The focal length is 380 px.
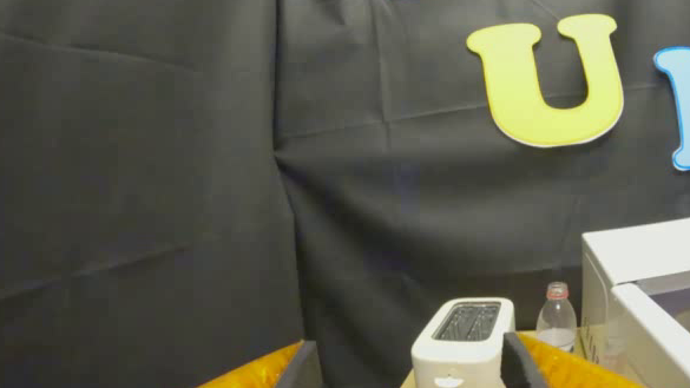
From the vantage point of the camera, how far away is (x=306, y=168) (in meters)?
0.891

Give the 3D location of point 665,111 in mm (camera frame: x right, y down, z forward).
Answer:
(683, -195, 576)

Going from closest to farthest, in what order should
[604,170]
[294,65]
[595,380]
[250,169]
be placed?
[595,380] → [604,170] → [250,169] → [294,65]

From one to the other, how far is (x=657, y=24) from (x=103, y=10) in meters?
1.181

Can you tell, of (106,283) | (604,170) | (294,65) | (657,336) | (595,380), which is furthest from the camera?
(294,65)

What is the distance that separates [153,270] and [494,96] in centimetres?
76.7

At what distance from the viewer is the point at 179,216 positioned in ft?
2.093

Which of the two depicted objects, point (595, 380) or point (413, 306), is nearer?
point (595, 380)

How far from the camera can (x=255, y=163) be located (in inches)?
32.32

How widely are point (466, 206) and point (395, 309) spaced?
322mm

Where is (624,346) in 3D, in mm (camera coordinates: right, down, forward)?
(302, 204, 305)

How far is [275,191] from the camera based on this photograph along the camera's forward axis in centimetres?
86.0

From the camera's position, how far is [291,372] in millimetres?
118

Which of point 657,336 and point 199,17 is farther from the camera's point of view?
point 199,17

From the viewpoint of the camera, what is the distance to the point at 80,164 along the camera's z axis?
1.597 feet

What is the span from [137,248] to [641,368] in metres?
0.706

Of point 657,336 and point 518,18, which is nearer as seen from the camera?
point 657,336

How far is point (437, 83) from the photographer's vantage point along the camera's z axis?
787 millimetres

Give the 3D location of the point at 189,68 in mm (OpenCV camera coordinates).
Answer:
(-328, -280, 689)

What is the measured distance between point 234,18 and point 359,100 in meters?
0.395

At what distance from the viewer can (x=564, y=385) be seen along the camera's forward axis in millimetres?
89

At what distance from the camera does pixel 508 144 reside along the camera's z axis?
72.1 cm

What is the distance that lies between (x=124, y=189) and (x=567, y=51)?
93.0cm
